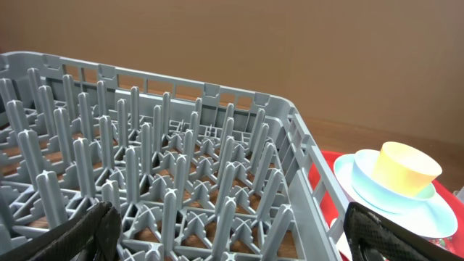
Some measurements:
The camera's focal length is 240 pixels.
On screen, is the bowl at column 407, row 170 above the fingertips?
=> Yes.
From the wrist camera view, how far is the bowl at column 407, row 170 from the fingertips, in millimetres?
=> Looks like 331 millimetres.
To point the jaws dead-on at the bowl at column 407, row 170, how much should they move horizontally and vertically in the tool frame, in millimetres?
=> Shift 241 millimetres to the right and 118 millimetres down.
